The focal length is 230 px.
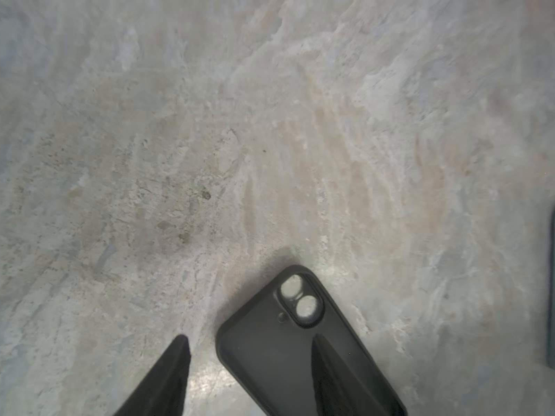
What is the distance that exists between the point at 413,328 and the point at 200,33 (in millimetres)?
243

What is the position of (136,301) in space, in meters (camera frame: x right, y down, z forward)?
(-0.079, 0.049, 0.121)

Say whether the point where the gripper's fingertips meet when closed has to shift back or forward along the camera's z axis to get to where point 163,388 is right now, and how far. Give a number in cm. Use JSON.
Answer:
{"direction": "back", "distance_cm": 3.0}

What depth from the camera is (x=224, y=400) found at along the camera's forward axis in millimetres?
140

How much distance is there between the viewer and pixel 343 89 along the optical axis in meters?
0.17

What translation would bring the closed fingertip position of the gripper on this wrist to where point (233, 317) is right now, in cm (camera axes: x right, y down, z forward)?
(-1.5, 0.9, 4.5)

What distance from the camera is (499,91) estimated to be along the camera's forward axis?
0.22 meters

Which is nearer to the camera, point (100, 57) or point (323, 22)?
point (100, 57)

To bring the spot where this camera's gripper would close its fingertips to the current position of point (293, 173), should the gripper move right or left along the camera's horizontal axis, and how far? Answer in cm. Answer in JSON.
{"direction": "right", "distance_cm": 2.1}

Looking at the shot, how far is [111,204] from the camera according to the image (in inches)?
4.57

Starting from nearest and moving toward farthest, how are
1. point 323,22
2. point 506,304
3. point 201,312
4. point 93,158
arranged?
point 93,158 < point 201,312 < point 323,22 < point 506,304

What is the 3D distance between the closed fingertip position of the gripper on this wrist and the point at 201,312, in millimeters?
54

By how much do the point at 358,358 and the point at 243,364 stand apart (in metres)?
0.09

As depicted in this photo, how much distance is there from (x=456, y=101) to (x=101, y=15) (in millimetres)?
246

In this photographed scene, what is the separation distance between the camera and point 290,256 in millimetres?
154

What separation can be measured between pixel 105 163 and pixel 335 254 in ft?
0.49

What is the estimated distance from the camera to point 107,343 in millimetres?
116

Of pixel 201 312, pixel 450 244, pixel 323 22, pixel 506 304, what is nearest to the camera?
pixel 201 312

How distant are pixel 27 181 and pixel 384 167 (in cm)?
21.5

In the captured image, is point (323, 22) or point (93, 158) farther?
point (323, 22)

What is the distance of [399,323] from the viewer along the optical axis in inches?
7.39

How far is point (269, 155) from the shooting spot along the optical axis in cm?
14.7

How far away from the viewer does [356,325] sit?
0.17 m

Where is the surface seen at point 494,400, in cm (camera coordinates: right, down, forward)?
(19.1, 16.1, 22.8)

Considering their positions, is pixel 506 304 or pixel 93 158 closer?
pixel 93 158

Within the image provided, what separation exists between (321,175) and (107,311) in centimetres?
14.8

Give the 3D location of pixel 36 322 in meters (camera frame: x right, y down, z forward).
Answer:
(-0.125, 0.056, 0.105)
